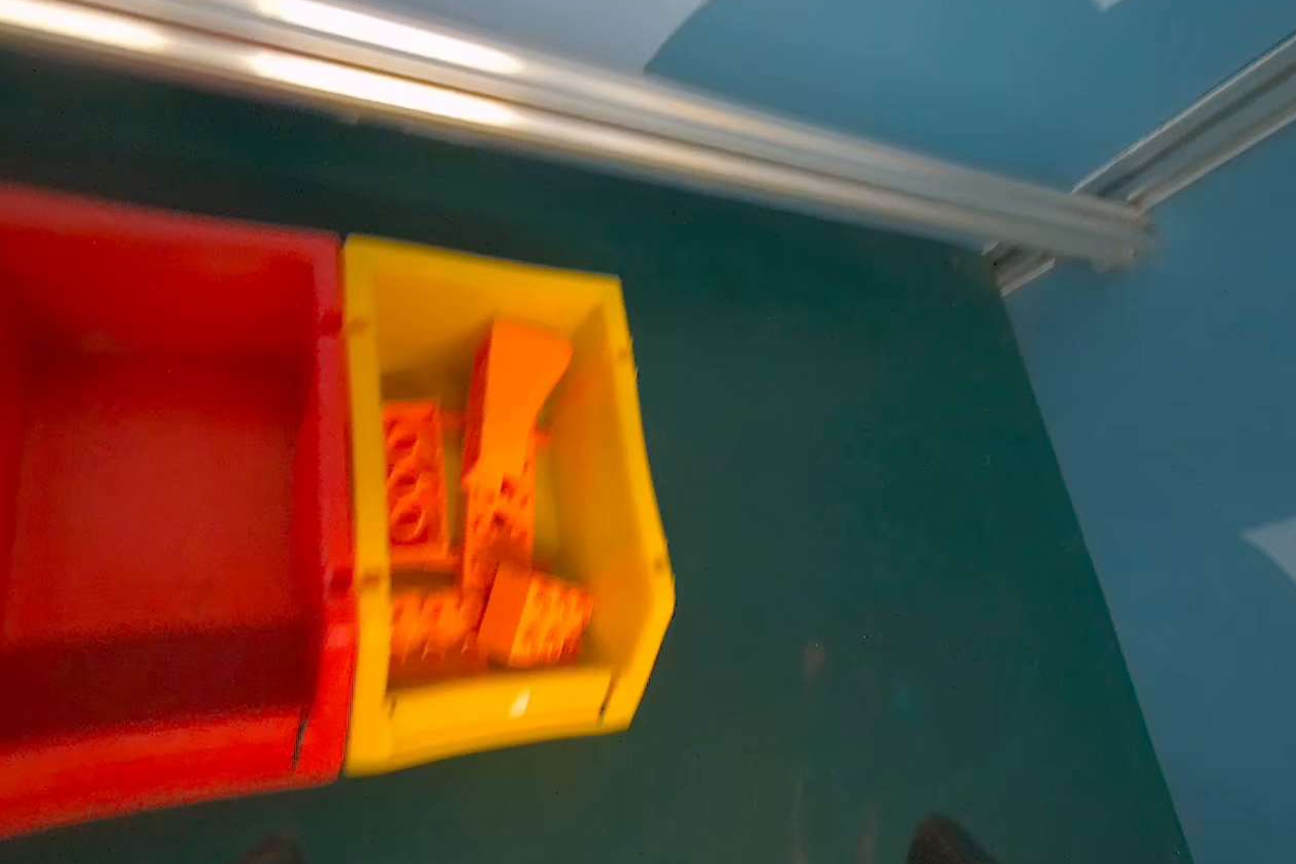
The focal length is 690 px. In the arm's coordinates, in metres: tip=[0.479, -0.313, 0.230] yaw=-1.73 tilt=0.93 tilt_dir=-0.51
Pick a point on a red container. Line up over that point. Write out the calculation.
Red container: at (132, 529)
Spot straight below the gripper: (358, 788)
Gap right in the image ≈ -0.096 m
Gap up in the image ≈ 0.087 m
Image right, in the arm's axes = (cos(yaw), sin(yaw)) = (cos(-1.73), sin(-1.73)) = (-0.159, -0.987)
Image up, in the arm's axes = (-sin(yaw), cos(yaw)) = (0.987, -0.159)
Move = gap right · image right + gap up · image up = -0.096 · (-0.159, -0.987) + 0.087 · (0.987, -0.159) = (0.101, 0.081) m
New position = tip + move = (0.479, -0.313) + (0.101, 0.081) = (0.580, -0.232) m
Length of the move = √(0.101² + 0.081²) = 0.129 m
Lined up already (within 0.02 m)? 0.129 ≥ 0.02, so no
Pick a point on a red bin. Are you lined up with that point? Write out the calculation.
Red bin: at (122, 229)
Spot straight below the gripper: (358, 788)
Gap right in the image ≈ -0.107 m
Gap up in the image ≈ 0.163 m
Image right, in the arm's axes = (cos(yaw), sin(yaw)) = (cos(-1.73), sin(-1.73)) = (-0.159, -0.987)
Image up, in the arm's axes = (-sin(yaw), cos(yaw)) = (0.987, -0.159)
Move = gap right · image right + gap up · image up = -0.107 · (-0.159, -0.987) + 0.163 · (0.987, -0.159) = (0.178, 0.080) m
New position = tip + move = (0.479, -0.313) + (0.178, 0.080) = (0.657, -0.233) m
Length of the move = √(0.178² + 0.080²) = 0.195 m
Lined up (within 0.02 m)? 0.195 ≥ 0.02, so no
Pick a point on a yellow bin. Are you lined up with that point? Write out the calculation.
Yellow bin: at (633, 467)
Spot straight below the gripper: (358, 788)
Gap right in the image ≈ 0.082 m
Gap up in the image ≈ 0.111 m
Image right, in the arm's axes = (cos(yaw), sin(yaw)) = (cos(-1.73), sin(-1.73)) = (-0.159, -0.987)
Image up, in the arm's axes = (-sin(yaw), cos(yaw)) = (0.987, -0.159)
Move = gap right · image right + gap up · image up = 0.082 · (-0.159, -0.987) + 0.111 · (0.987, -0.159) = (0.097, -0.099) m
New position = tip + move = (0.479, -0.313) + (0.097, -0.099) = (0.576, -0.412) m
Length of the move = √(0.097² + (-0.099)²) = 0.139 m
Lined up (within 0.02 m)? 0.139 ≥ 0.02, so no
